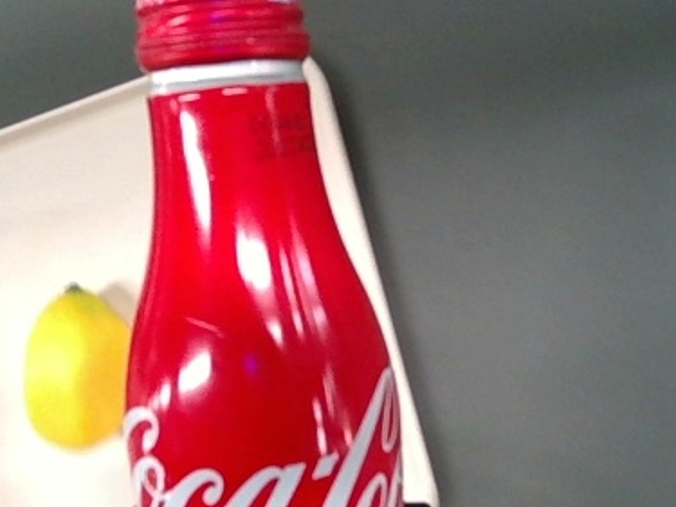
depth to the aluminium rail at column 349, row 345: not in the image
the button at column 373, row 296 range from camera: no button visible
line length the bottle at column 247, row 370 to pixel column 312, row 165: 35 mm
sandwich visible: no
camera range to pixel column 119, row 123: 370 mm
